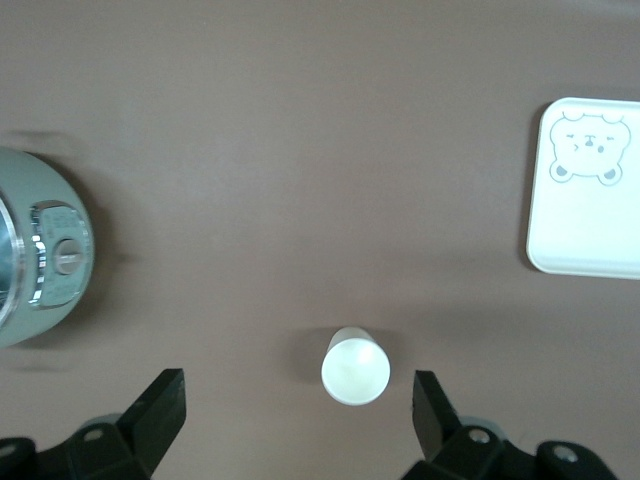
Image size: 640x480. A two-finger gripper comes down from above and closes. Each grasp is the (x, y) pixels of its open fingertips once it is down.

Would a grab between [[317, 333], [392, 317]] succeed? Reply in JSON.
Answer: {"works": false, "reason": "slips"}

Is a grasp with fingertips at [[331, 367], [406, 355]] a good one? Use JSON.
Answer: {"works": false, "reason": "finger_hits_object"}

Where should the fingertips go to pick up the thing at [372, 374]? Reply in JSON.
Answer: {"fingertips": [[317, 369], [392, 357]]}

